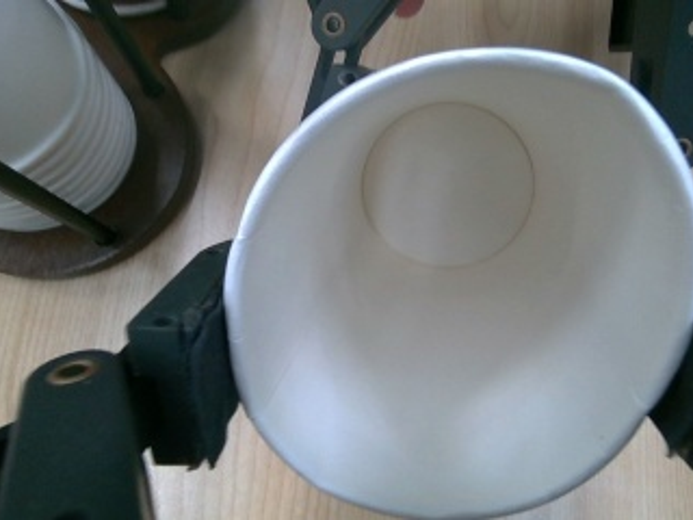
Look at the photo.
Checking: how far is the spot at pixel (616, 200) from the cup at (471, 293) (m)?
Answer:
0.045 metres
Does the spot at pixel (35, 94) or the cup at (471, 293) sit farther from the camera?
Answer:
the spot at pixel (35, 94)
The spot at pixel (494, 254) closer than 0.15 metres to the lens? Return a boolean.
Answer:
true
